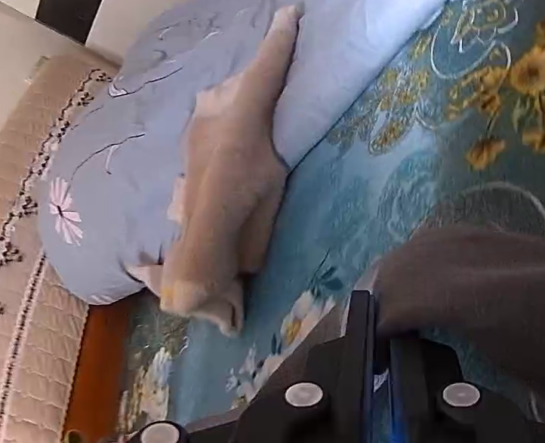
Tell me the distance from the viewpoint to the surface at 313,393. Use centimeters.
Somewhere near 8.2 cm.

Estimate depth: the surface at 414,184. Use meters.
About 0.329 m from the camera.

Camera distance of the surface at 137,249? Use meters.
Estimated at 0.878 m.

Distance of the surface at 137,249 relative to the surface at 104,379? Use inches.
I'd say 19.2 in.

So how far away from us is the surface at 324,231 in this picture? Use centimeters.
It's about 43.8 cm away.

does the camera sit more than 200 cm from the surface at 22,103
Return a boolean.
false

